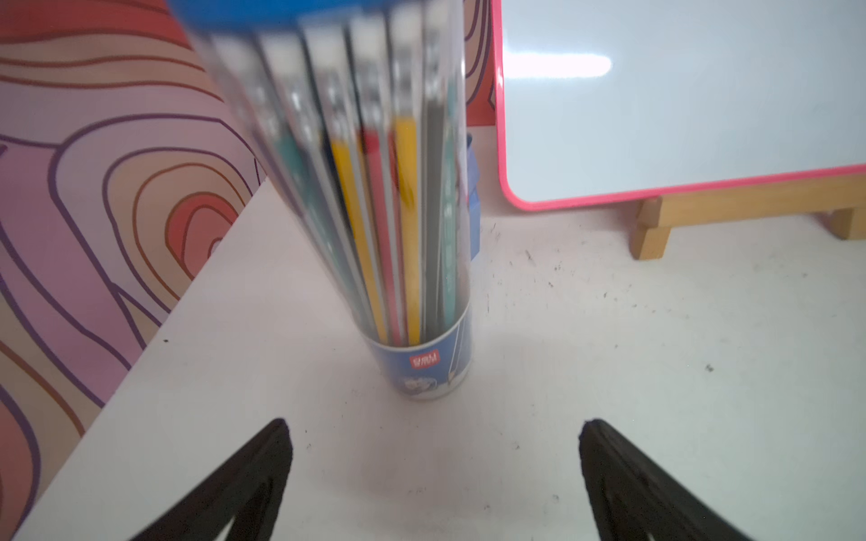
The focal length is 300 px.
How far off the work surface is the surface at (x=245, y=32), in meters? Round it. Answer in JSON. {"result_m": 0.19}
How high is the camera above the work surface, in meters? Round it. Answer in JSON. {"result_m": 0.20}
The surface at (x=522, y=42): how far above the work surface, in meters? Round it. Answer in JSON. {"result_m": 0.13}
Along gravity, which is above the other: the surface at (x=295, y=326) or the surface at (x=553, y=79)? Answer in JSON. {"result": "surface at (x=553, y=79)"}
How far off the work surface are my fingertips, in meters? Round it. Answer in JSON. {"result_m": 0.10}
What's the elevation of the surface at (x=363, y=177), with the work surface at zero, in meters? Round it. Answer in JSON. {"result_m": 0.16}
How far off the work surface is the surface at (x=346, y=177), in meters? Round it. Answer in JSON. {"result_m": 0.16}
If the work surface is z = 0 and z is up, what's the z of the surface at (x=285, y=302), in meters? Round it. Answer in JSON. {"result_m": 0.00}
